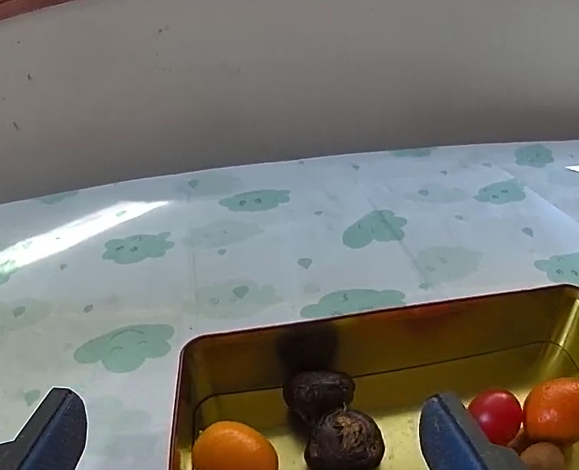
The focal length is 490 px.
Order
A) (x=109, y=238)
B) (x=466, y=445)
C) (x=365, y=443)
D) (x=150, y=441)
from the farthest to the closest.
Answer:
(x=109, y=238) → (x=150, y=441) → (x=365, y=443) → (x=466, y=445)

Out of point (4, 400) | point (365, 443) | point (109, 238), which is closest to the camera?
point (365, 443)

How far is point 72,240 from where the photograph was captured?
42.7 cm

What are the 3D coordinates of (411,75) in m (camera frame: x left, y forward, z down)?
(-0.167, 0.618, -0.216)

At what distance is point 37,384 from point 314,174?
344 mm

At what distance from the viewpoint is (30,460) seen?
0.076m

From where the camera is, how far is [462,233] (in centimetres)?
40.3

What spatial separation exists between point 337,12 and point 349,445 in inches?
20.69

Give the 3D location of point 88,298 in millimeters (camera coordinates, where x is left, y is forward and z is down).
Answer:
(155, 350, 48)

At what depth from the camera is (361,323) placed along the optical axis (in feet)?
0.823

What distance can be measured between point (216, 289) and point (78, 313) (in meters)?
0.107

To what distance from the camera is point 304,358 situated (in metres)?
0.257

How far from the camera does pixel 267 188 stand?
49.1cm

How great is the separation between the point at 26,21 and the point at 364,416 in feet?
1.994

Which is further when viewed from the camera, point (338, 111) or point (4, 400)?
point (338, 111)

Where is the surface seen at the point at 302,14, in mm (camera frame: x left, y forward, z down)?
(-20, 567, -278)

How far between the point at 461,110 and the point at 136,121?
17.68 inches

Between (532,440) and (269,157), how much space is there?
0.515 m

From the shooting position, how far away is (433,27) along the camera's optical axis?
587 mm

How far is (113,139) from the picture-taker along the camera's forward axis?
24.38 inches

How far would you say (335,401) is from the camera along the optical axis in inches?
9.04

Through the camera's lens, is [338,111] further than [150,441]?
Yes

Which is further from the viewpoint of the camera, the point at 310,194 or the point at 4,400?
the point at 310,194
